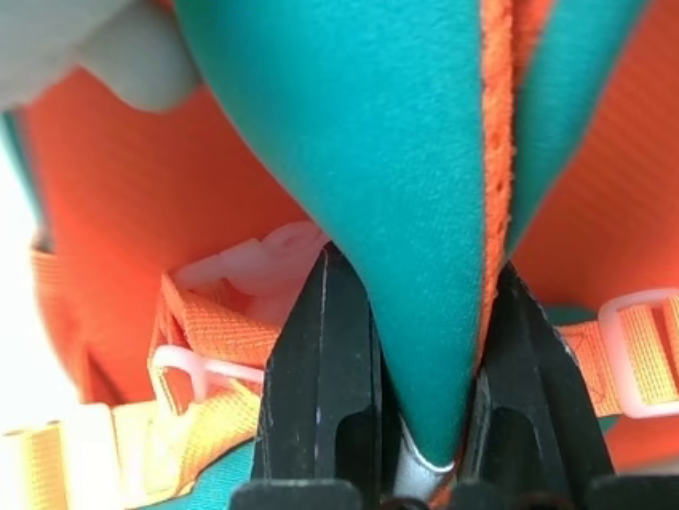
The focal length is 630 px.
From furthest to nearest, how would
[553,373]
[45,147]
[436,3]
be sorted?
[45,147] > [553,373] > [436,3]

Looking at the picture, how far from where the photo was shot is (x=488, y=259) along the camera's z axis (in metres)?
0.076

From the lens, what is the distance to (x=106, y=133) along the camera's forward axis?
11.8 cm

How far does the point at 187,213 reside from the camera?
0.428ft

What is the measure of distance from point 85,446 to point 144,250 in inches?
2.25

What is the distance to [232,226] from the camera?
13.3 centimetres

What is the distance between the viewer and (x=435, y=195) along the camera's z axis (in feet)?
0.232

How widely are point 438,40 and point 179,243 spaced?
0.089 metres

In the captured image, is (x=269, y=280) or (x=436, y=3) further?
(x=269, y=280)

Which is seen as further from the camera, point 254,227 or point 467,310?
point 254,227

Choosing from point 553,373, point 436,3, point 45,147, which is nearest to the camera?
point 436,3

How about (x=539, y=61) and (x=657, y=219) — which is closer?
(x=539, y=61)

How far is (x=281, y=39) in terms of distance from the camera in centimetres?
6.6

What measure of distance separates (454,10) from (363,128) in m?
0.016

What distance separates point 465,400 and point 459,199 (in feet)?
0.100

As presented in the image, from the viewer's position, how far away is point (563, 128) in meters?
0.073

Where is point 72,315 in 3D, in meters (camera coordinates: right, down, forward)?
(-0.066, 0.015, 0.158)

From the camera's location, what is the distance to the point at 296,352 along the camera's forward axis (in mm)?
89

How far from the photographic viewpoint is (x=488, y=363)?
8.3 cm

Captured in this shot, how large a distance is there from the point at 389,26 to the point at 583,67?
0.94 inches

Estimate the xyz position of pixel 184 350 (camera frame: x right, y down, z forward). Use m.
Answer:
(-0.032, 0.020, 0.135)

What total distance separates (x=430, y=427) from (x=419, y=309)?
19 mm

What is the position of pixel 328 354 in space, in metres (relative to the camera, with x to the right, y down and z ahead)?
(-0.001, 0.013, 0.087)
